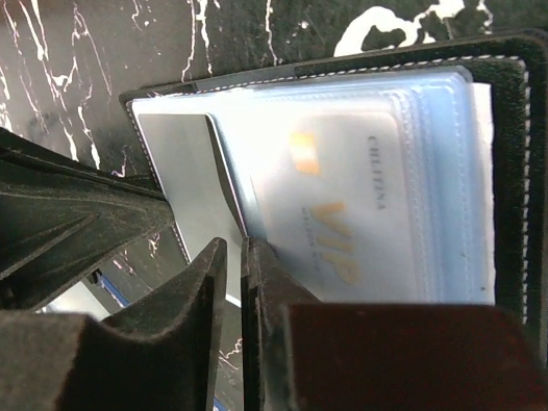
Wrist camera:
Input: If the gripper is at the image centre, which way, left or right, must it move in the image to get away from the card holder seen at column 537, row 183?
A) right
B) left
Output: B
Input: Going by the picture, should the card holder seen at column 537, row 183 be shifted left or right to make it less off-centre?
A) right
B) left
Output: B
